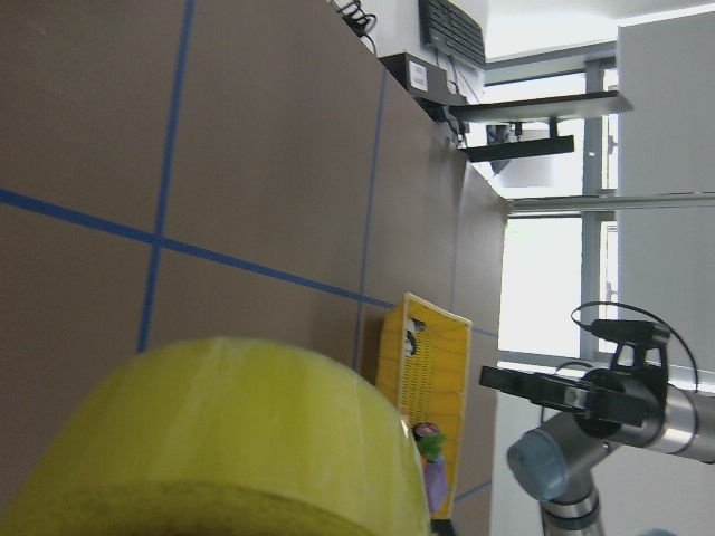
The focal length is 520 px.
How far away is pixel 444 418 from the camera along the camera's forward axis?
40.78 inches

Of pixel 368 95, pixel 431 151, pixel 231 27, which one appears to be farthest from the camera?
pixel 431 151

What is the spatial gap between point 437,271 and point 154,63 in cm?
73.0

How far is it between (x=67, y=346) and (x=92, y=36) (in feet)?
0.873

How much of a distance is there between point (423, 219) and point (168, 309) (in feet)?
2.044

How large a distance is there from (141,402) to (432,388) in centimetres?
95.9

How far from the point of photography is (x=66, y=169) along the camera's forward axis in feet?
1.408

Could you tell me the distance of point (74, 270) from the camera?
0.437 metres

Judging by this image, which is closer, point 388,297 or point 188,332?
point 188,332

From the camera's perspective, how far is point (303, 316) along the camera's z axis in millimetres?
707

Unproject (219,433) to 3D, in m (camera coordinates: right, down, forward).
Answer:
(-0.035, 0.042, 0.132)

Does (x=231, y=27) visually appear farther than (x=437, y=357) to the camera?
No

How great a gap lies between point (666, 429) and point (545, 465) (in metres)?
0.143

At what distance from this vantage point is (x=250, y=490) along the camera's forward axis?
127 millimetres

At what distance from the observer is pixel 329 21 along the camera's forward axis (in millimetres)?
745

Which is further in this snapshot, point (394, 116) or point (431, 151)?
point (431, 151)

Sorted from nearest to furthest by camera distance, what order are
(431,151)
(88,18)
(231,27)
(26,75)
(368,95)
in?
1. (26,75)
2. (88,18)
3. (231,27)
4. (368,95)
5. (431,151)

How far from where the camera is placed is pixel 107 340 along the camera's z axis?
464mm

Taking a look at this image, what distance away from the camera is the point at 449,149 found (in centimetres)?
113.8

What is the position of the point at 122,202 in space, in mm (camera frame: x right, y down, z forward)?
(-215, -62, 474)

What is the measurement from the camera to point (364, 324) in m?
0.848

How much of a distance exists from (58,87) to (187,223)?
16.7 cm

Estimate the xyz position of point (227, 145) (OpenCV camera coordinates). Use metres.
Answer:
(-0.146, -0.140, 0.582)
